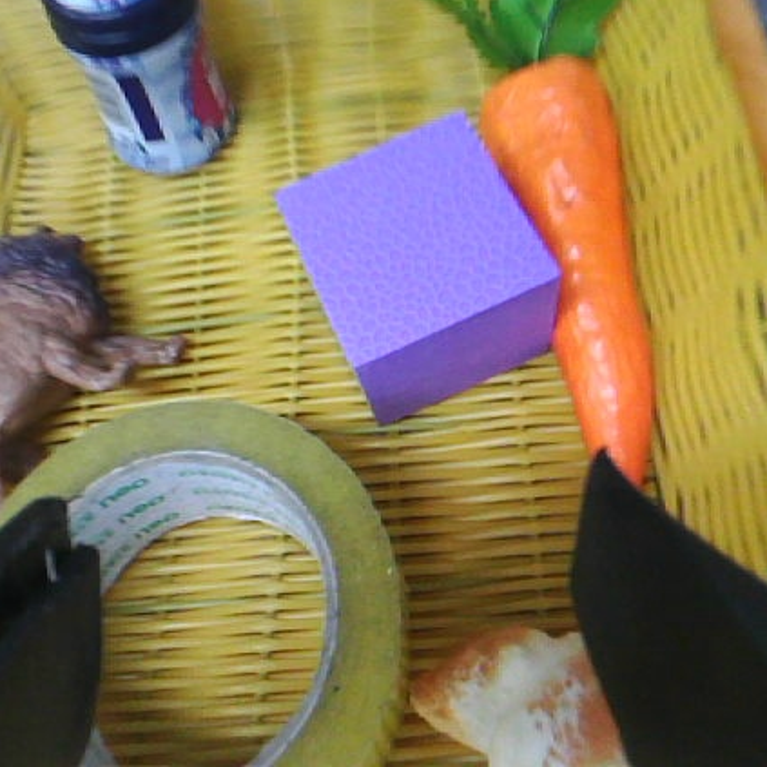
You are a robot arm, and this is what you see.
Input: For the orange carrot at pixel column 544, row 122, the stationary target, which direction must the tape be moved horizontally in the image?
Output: right
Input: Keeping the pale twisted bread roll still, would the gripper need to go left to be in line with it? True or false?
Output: false
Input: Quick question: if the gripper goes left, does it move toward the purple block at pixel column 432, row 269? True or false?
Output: false
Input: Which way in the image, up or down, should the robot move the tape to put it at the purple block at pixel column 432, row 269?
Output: up
